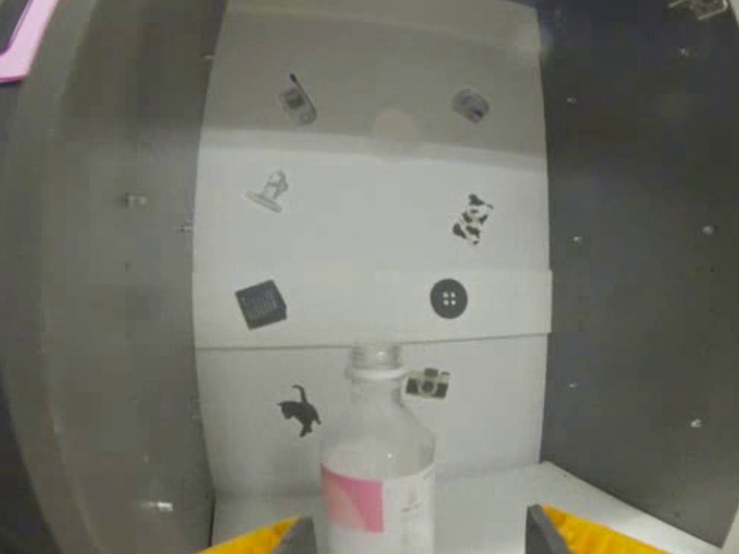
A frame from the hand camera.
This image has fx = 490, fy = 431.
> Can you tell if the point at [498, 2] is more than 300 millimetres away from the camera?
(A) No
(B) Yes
(B)
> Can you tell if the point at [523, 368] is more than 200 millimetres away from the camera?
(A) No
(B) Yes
(B)
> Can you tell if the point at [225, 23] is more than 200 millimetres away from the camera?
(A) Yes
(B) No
(A)
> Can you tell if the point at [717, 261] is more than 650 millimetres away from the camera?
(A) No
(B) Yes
(A)
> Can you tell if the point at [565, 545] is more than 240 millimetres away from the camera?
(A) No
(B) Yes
(A)
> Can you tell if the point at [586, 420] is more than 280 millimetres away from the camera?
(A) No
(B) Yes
(B)
